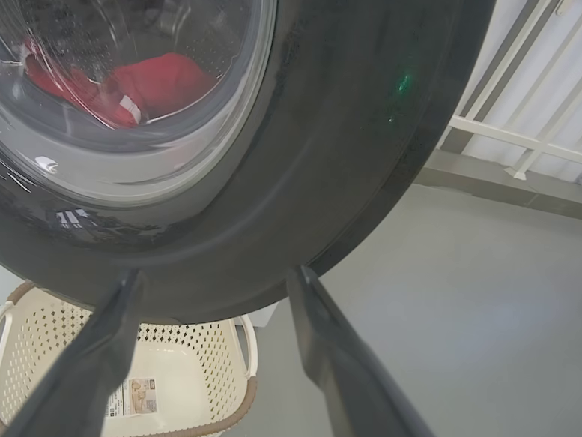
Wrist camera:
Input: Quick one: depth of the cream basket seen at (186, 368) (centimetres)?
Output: It's 52.3 cm away.
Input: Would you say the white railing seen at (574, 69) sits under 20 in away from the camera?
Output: no
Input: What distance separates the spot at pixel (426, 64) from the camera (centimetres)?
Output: Depth: 16.8 cm.
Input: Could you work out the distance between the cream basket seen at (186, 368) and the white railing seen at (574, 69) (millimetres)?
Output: Straight line: 1586 mm.
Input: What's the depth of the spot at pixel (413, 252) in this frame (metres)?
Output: It's roughly 1.025 m from the lens.
